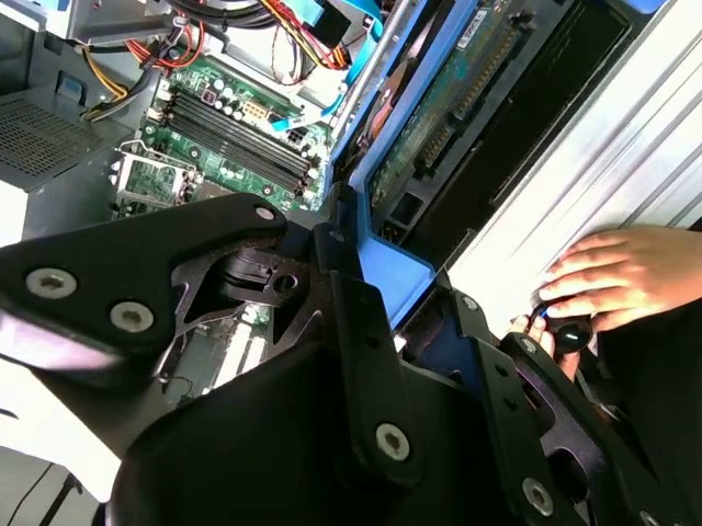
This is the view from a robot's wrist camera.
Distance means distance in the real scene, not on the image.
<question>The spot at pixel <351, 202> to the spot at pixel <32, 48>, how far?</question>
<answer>approx. 38.6 cm</answer>
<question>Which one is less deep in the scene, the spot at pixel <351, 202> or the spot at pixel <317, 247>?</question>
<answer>the spot at pixel <317, 247></answer>
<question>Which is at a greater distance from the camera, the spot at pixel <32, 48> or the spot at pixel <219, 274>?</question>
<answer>the spot at pixel <32, 48></answer>
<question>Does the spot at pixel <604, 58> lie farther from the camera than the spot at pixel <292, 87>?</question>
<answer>no</answer>
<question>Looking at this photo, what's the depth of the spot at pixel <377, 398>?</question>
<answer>approx. 7.2 cm</answer>
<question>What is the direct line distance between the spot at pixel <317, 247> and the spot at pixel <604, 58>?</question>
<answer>approx. 8.8 cm</answer>
